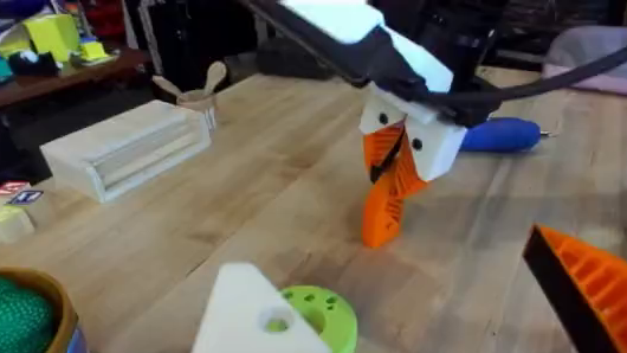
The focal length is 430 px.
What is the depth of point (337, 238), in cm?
47.2
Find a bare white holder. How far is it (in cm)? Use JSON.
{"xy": [250, 344], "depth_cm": 10.4}
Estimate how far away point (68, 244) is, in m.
0.490
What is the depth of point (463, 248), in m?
0.449
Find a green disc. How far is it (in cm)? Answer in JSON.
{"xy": [322, 320], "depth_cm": 36.2}
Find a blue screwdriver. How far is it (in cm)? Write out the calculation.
Position in the image: (498, 134)
Endpoints: (503, 117), (503, 152)
Size in the image = 152 - 117 = 35 px
Actual size ≈ 4.6 cm
Distance = focal length × actual size / size in the image = 430 × 4.6 / 35 = 56.5 cm
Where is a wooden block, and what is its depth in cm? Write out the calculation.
Position in the image: (131, 149)
Endpoints: (59, 179), (208, 120)
Size in the image = √((208 - 59)² + (179 - 120)²) = 160 px
Actual size ≈ 22.0 cm
Distance = focal length × actual size / size in the image = 430 × 22.0 / 160 = 59.1 cm
